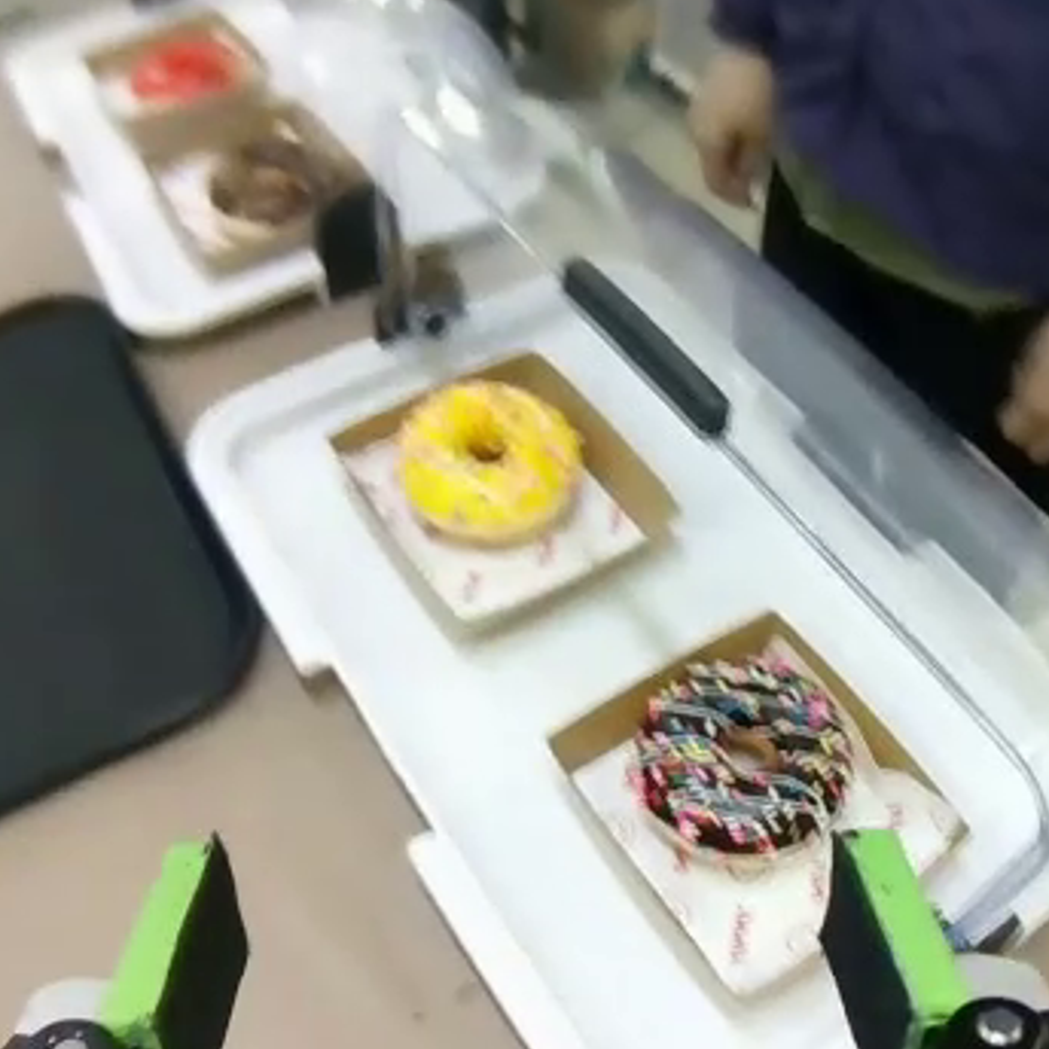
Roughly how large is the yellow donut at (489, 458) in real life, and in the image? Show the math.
Real size: about 9.1 cm
Edge pixels: (400, 463), (577, 463)
Size in the image = 577 - 400 = 177 px
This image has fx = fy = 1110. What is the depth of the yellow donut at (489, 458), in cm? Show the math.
Distance from the camera = focal length * real size / size in the image = 1110 * 9.1 / 177 = 57.1 cm
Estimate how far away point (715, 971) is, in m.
0.423
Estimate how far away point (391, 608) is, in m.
0.556
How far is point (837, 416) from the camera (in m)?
0.460
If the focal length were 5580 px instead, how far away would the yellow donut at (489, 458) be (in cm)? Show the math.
Distance from the camera = focal length * real size / size in the image = 5580 * 9.1 / 177 = 286.9 cm
